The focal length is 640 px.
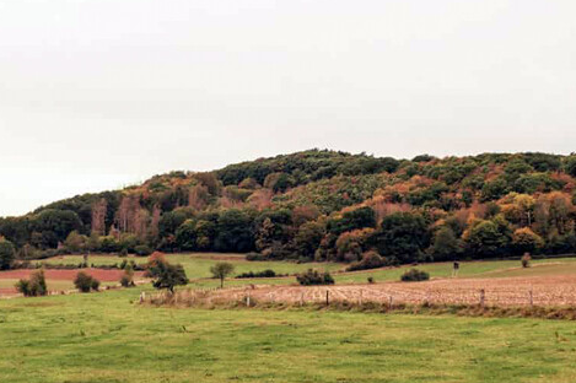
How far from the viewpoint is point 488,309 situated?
45.7 metres

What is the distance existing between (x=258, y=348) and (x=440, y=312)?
68.5 feet

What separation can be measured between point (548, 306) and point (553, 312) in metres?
1.23

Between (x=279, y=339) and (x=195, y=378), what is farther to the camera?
(x=279, y=339)

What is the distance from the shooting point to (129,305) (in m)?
66.9

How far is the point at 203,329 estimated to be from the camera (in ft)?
133

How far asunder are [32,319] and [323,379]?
34.2 meters

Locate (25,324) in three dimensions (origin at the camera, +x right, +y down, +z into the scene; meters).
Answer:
(-18.66, 9.48, 44.47)

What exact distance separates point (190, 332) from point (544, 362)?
20950mm

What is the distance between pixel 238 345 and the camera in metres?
32.4

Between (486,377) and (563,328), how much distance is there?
54.1 feet

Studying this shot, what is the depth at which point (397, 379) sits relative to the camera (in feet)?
73.0

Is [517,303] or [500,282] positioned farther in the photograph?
[500,282]

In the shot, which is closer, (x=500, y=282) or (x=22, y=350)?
(x=22, y=350)

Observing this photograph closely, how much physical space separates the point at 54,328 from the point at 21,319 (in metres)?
8.86

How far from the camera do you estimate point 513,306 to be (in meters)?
45.5

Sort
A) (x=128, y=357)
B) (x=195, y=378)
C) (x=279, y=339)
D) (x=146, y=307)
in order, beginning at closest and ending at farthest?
1. (x=195, y=378)
2. (x=128, y=357)
3. (x=279, y=339)
4. (x=146, y=307)

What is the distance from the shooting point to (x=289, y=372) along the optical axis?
24.0 metres

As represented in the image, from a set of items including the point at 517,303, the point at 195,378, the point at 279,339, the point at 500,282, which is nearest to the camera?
the point at 195,378

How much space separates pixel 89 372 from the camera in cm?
2425

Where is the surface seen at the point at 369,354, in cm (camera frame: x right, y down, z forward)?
(351, 714, 2868)

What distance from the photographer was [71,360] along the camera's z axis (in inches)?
1079

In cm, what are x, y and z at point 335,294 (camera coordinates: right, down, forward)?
(475, 1040, 6585)
